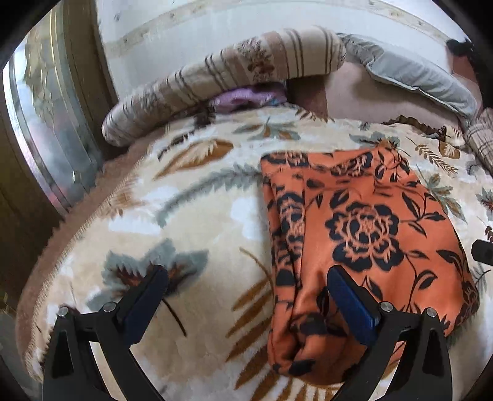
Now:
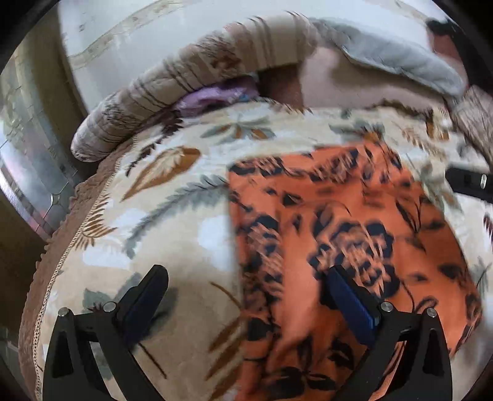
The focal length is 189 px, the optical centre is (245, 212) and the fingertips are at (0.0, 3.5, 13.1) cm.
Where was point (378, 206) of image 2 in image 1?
[387, 195]
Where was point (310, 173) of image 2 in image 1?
[331, 169]
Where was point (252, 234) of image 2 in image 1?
[283, 205]
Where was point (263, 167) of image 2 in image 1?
[291, 160]
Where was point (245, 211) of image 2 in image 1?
[277, 190]
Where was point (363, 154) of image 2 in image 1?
[376, 157]
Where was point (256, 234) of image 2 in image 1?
[287, 205]
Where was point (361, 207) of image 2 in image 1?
[372, 194]
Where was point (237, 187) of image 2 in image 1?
[268, 173]
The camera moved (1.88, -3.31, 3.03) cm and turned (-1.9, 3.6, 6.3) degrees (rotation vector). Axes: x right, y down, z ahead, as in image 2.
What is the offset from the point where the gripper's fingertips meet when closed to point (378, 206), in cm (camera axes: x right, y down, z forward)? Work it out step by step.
Match in image 1: (387, 195)
Lens distortion: too large to triangulate
Depth ≈ 13.6 cm
Right of the camera ≈ 11.6 cm
Down from the camera ≈ -0.5 cm
From the fingertips = (right, down, depth) − fingertips = (11.6, -0.5, 13.6) − (0.0, 3.5, 13.1) = (11.6, -4.0, 0.5) cm
Between the fingers? no
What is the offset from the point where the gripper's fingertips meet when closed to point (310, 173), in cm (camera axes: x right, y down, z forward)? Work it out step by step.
Match in image 1: (331, 169)
Lens distortion: too large to triangulate
Depth ≈ 20.3 cm
Right of the camera ≈ 7.4 cm
Down from the camera ≈ -4.4 cm
From the fingertips = (right, down, depth) − fingertips = (7.4, -4.4, 20.3) − (0.0, 3.5, 13.1) = (7.4, -7.9, 7.2) cm
Between the fingers? no
